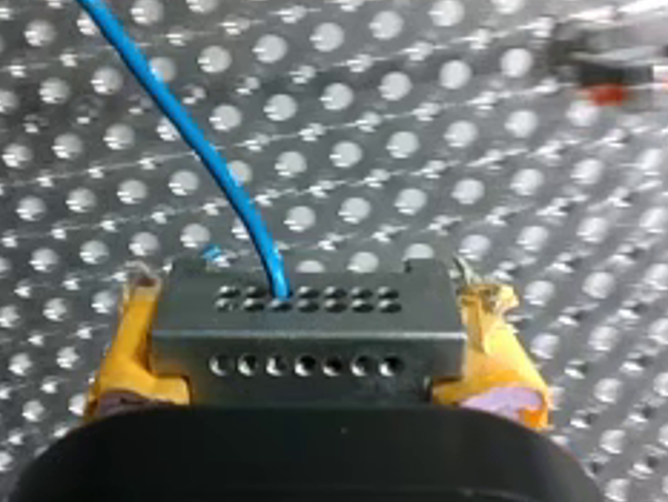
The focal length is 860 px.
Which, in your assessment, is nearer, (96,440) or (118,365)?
(96,440)

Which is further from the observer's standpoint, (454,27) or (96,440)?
(454,27)

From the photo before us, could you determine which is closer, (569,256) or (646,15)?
(646,15)

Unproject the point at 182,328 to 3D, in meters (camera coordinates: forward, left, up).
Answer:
(0.117, 0.021, -0.011)

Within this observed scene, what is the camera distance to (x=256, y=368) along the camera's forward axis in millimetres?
118

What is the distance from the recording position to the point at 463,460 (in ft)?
0.269

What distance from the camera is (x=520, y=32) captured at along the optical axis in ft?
0.945

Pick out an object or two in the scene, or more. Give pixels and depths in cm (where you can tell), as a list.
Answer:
- blue cable (159, 84)
- grey connector (308, 322): 11.8 cm

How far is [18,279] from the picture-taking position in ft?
1.083

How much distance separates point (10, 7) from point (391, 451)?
0.274m

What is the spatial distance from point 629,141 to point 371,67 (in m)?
0.090

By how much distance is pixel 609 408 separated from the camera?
31.7 cm

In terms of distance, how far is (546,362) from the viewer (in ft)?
1.033

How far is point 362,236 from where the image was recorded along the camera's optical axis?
31.1cm

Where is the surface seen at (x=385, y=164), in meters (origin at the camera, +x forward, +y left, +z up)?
(0.304, -0.018, 0.030)

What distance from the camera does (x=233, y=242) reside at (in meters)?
0.317

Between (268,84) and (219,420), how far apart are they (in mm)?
228

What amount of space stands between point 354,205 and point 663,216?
0.106 meters
